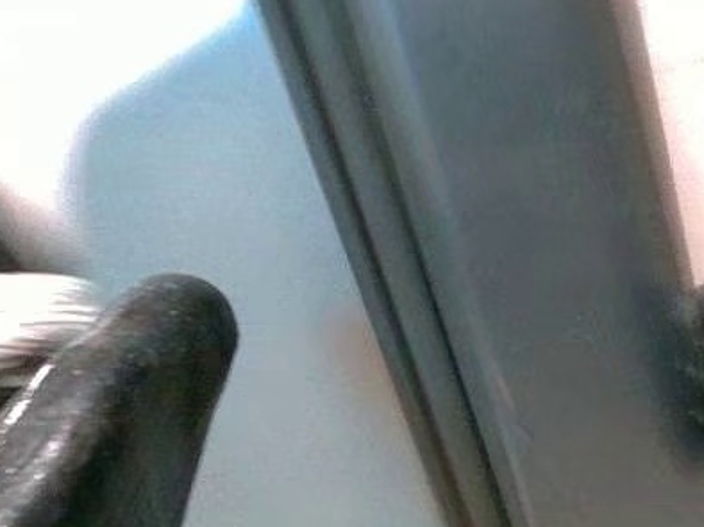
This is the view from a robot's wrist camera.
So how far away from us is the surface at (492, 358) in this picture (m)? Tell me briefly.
The range from the camera to the surface at (492, 358) is 0.088 m.

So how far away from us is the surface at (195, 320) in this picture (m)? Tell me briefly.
The range from the camera to the surface at (195, 320) is 0.073 m.

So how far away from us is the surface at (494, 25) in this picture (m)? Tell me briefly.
The range from the camera to the surface at (494, 25) is 0.083 m.

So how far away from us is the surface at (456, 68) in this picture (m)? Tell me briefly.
The range from the camera to the surface at (456, 68) is 0.081 m.

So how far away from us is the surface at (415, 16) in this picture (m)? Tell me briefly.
The range from the camera to the surface at (415, 16) is 0.079 m.

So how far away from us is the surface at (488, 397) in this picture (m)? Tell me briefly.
The range from the camera to the surface at (488, 397) is 0.088 m.

